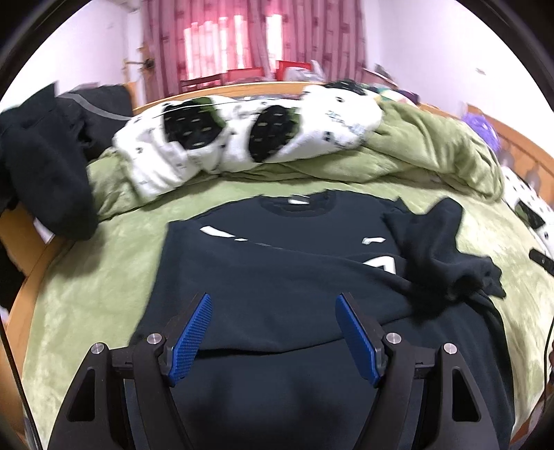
Figure out whether the surface at (176, 331) or the surface at (393, 92) is nearer the camera.
A) the surface at (176, 331) B) the surface at (393, 92)
A) the surface at (176, 331)
How far does the surface at (427, 351) lie from the point of view of this shot?
A) 0.032 m B) 0.259 m C) 0.064 m D) 0.129 m
C) 0.064 m
How far does the camera sit from the surface at (222, 415)?
A) 0.273 m B) 0.462 m C) 0.161 m D) 0.095 m
C) 0.161 m
Depth of the surface at (117, 250) from the viewer?
A) 0.705 m B) 0.368 m
B) 0.368 m
what is distance of the surface at (357, 187) to the camera
A) 0.511 m B) 0.314 m C) 0.118 m D) 0.192 m
A) 0.511 m
How far do you reckon the surface at (117, 250) is from the surface at (105, 235)?
A) 0.046 m B) 0.096 m
B) 0.096 m
